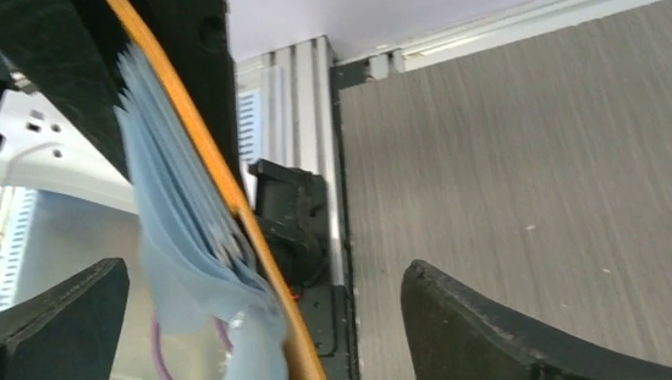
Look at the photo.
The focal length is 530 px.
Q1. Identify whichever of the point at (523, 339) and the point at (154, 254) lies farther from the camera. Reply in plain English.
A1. Between the point at (523, 339) and the point at (154, 254), the object deeper in the scene is the point at (154, 254).

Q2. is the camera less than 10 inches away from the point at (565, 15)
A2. nope

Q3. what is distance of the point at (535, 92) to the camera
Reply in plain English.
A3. Relative to the camera, the point at (535, 92) sits at a depth of 22.3 inches.

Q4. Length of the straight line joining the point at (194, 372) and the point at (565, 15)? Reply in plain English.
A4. The real-world distance between the point at (194, 372) and the point at (565, 15) is approximately 21.8 inches.

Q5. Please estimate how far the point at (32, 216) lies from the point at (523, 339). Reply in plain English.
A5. Measured point to point, the point at (32, 216) and the point at (523, 339) are 31.3 inches apart.

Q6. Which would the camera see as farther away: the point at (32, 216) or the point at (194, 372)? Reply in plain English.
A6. Comparing how far the point at (32, 216) and the point at (194, 372) are from the camera, the farther is the point at (32, 216).

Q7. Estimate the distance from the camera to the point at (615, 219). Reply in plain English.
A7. The camera's distance to the point at (615, 219) comes out to 19.0 inches.

